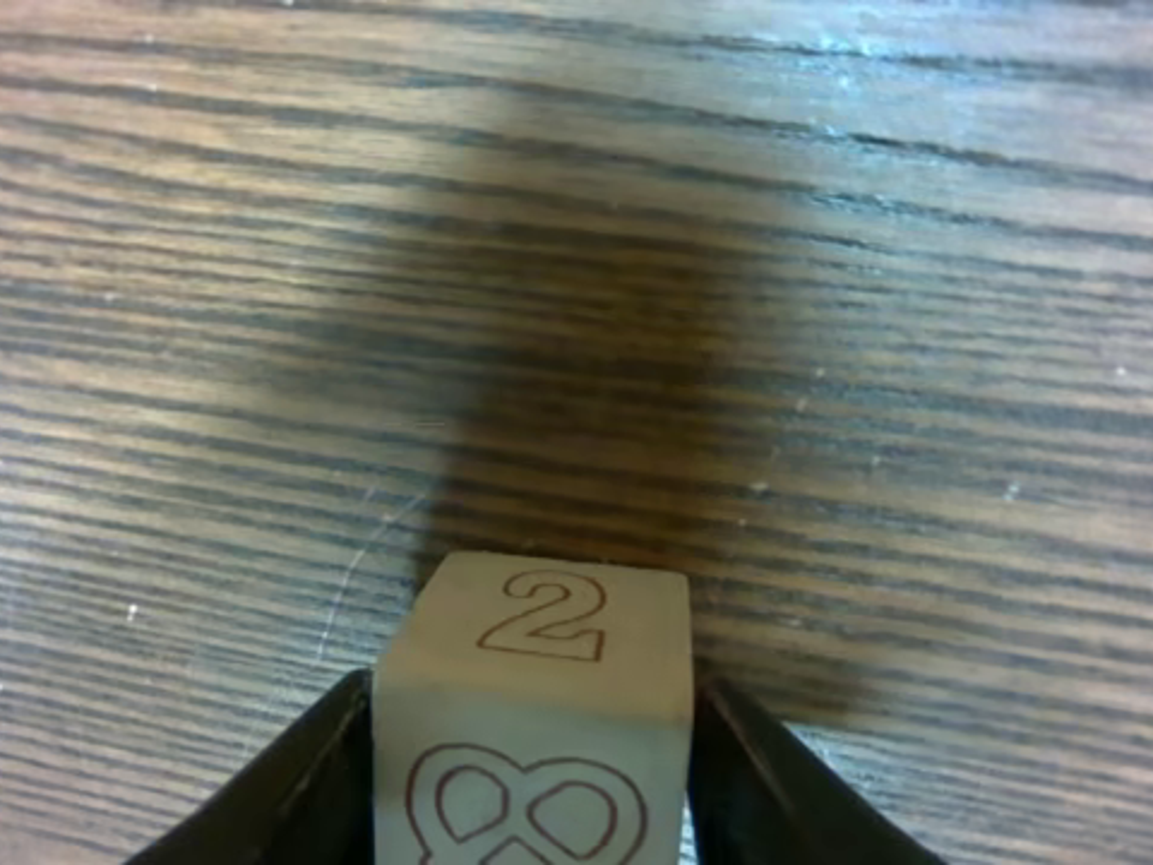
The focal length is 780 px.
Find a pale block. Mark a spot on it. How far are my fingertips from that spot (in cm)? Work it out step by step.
Where the fingertips would meet: pixel (532, 715), depth ~ 9.5 cm
Pale block: pixel (532, 673), depth ~ 7.3 cm
Ahead = object depth - fingertip depth = 7.3 - 9.5 = -2.2 cm
Right of the fingertips ~ 0.0 cm
Down from the fingertips ~ -1.2 cm
Distance = sqrt(ahead**2 + right**2 + down**2) = sqrt((-2.2)**2 + 0.0**2 + (-1.2)**2) = 2.5 cm
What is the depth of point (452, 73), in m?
0.088
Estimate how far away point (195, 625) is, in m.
0.111
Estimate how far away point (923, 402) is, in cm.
8.8
